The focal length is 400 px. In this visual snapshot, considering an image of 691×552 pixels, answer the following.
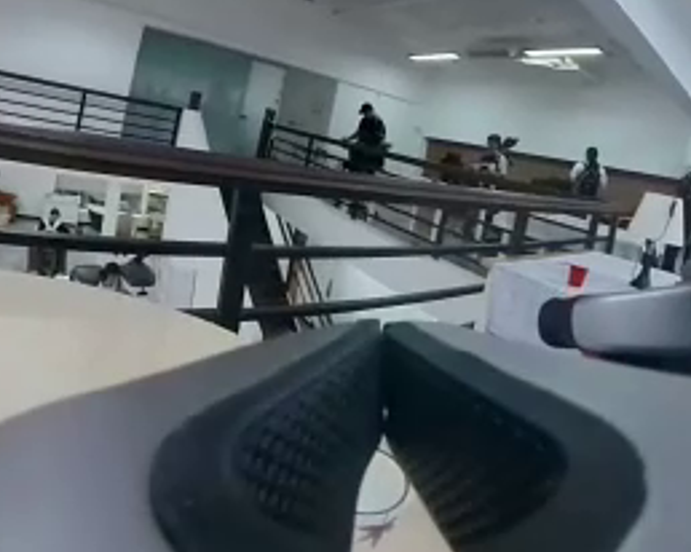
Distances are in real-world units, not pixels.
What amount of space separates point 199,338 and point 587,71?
21.402 feet

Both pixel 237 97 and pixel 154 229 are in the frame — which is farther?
pixel 154 229

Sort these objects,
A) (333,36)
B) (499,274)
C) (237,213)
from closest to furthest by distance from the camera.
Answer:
(237,213) → (499,274) → (333,36)

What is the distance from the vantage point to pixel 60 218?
262.22 inches

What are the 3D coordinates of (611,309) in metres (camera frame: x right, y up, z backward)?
(0.116, -0.021, -0.164)

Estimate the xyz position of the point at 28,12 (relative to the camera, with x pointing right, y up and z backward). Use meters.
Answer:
(-4.750, 3.312, -4.191)

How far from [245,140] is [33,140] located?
21.481ft

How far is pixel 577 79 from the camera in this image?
504.3 cm

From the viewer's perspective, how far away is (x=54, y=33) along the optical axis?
4543 millimetres

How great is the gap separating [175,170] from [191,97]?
240.36 inches

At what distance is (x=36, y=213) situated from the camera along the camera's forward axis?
6.441m

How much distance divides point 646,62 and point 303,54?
220.76 inches

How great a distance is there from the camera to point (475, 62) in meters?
6.087

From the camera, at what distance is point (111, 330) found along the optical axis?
1.977 feet

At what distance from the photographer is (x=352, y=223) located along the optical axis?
502.0cm

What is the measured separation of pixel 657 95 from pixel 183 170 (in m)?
6.240

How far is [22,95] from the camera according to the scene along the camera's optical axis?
4.743 meters

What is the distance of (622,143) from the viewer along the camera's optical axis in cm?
481.8

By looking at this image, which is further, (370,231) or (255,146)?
(255,146)

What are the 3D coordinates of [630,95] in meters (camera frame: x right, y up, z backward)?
(4.151, 2.338, -4.576)

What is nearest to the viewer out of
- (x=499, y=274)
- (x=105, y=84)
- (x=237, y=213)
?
(x=237, y=213)

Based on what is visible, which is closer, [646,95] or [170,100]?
[646,95]

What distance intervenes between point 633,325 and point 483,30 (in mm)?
7033
